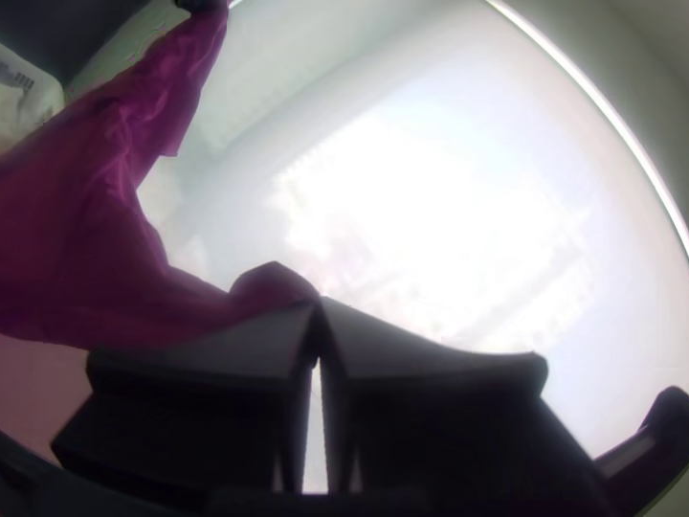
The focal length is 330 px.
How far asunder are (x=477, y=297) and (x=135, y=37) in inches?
62.03

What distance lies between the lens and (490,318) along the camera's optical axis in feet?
2.091

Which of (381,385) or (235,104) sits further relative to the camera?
(235,104)

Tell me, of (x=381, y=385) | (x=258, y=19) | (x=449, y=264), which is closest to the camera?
(x=381, y=385)

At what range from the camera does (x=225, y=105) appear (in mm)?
800

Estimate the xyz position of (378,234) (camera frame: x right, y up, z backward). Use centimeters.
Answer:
(7.2, 5.1, -69.6)

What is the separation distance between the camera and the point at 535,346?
61.2 cm

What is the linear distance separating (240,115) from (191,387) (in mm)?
887

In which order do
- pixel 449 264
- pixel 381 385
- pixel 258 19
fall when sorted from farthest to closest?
pixel 258 19 > pixel 449 264 > pixel 381 385

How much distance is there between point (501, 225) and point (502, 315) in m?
0.189

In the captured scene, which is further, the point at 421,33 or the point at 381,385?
the point at 421,33

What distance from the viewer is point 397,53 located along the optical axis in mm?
706

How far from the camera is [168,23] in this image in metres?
0.907

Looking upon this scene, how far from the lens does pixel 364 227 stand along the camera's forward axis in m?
0.704

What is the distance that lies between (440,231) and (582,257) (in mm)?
343

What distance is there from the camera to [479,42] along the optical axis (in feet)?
2.152

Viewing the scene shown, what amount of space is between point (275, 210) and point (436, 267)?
0.386m

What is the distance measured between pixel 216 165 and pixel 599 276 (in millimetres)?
983

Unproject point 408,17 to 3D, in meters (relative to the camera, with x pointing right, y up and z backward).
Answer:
(0.187, 0.639, -0.702)

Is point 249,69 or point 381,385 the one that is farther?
point 249,69

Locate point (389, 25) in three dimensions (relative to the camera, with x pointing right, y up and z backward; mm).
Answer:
(135, 615, -712)

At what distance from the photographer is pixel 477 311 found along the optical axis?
2.113 feet

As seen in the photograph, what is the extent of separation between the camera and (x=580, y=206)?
596 mm
